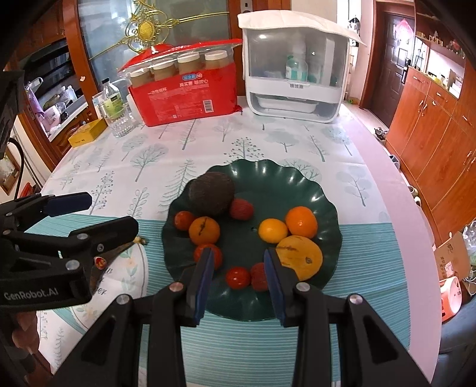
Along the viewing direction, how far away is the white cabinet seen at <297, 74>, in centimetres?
33.4 centimetres
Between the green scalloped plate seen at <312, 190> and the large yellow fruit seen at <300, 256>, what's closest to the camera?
the large yellow fruit
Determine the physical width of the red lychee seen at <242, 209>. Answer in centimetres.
3.1 centimetres
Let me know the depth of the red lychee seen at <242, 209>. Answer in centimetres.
23.5 centimetres
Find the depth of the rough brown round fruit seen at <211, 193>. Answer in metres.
0.228 metres
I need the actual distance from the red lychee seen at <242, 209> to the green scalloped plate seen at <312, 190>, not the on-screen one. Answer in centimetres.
11.5 centimetres
